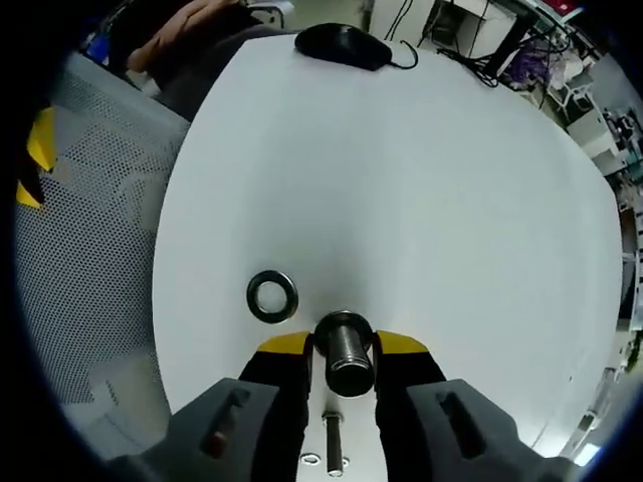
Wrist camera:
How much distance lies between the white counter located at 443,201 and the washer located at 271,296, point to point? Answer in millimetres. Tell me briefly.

It's about 147mm.

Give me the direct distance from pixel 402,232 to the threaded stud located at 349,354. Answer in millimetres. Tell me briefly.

The distance is about 97mm.

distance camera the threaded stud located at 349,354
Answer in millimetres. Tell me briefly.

Approximately 75mm.

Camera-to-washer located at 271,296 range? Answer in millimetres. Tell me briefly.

The washer located at 271,296 sits about 136mm away.

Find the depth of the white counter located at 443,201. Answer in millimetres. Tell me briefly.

Roughly 151mm from the viewpoint.

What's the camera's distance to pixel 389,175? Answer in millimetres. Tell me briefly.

Pixel 389,175 sits about 152mm away.

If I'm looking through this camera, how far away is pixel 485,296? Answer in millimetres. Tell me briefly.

Around 142mm.

